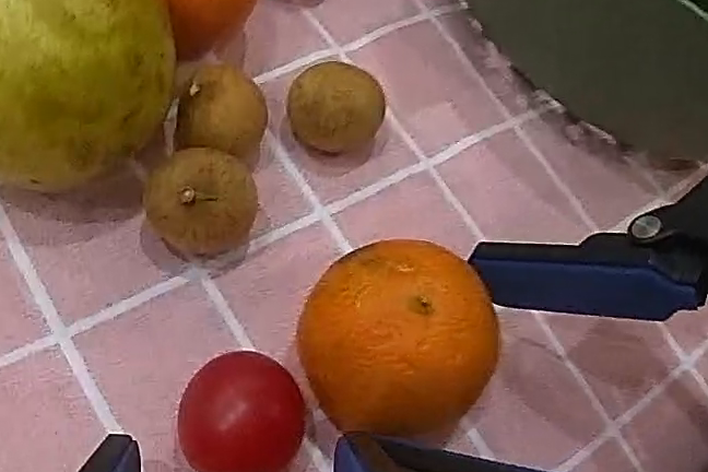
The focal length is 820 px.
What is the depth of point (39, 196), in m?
0.210
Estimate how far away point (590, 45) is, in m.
0.210
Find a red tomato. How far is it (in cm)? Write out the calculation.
Location: (240, 421)
Edge pixels: (183, 392), (300, 451)
Apparent size = √((300 - 183)² + (451 - 392)²) = 131 px
True size ≈ 2.9 cm
Depth = focal length × true size / apparent size = 820 × 2.9 / 131 = 18.2 cm
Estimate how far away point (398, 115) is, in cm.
24.3
